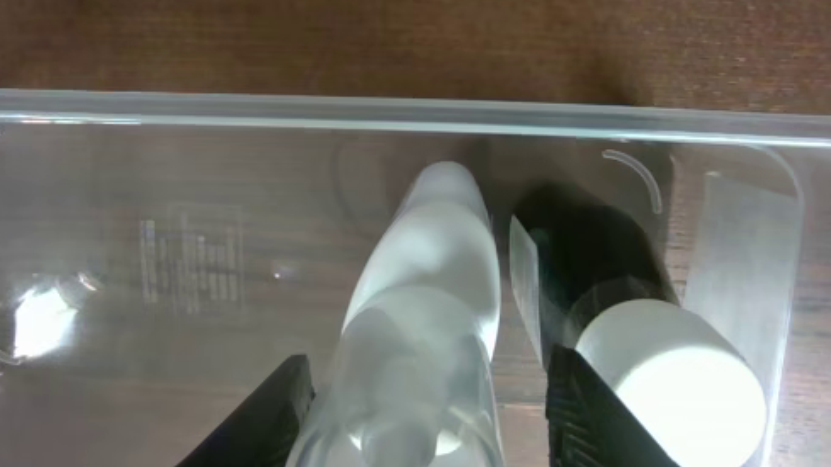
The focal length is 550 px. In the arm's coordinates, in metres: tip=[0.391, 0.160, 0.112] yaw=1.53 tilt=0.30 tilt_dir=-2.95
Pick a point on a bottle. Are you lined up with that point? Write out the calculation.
Bottle: at (604, 318)
Spot straight below the gripper: (430, 230)
Error right in the image ≈ 0.039 m
Error up in the image ≈ 0.005 m (as if seen from straight overhead; perspective puts the point's pixel below the landing spot)
Image right, in the arm's axes = (cos(yaw), sin(yaw)) = (cos(1.53), sin(1.53)) = (0.041, 0.999)
Image up, in the arm's axes = (-sin(yaw), cos(yaw)) = (-0.999, 0.041)
Move = error right · image right + error up · image up = 0.039 · (0.041, 0.999) + 0.005 · (-0.999, 0.041) = (-0.003, 0.039) m
Target = tip + move = (0.391, 0.160) + (-0.003, 0.039) = (0.388, 0.199) m
Length of the move = √((-0.003)² + 0.039²) = 0.039 m
Lined up (within 0.02 m)? 0.039 ≥ 0.02, so no
